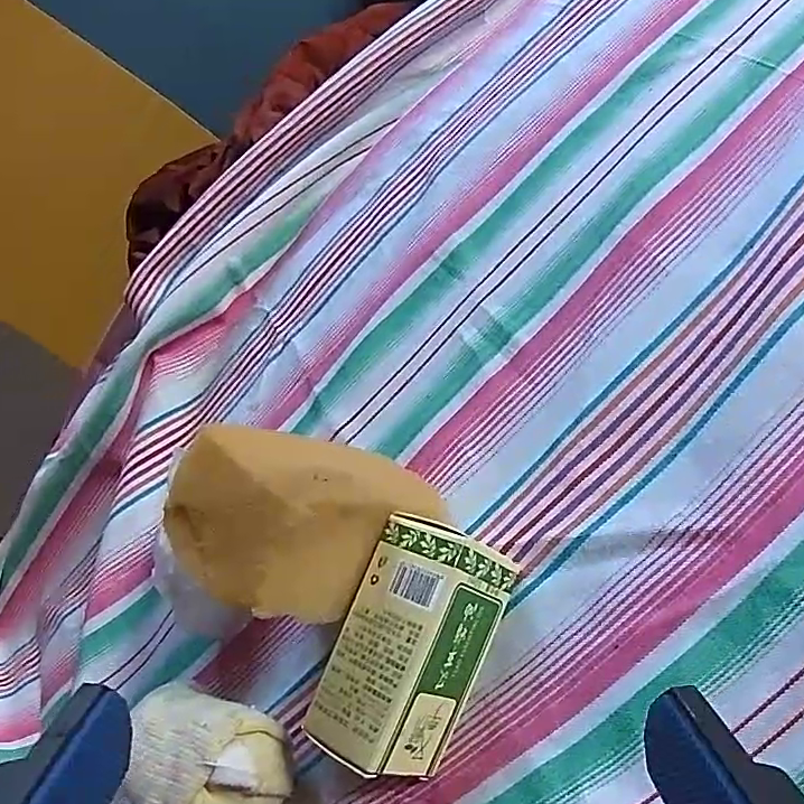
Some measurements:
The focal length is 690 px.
Suppose the picture is drawn on a screen starting at its bottom row. Which shows up first, the sock at (212, 766) or the sponge at (290, 531)? the sock
In a left-right mirrored copy of this photo, which side shows the sock at (212, 766), left or right? right
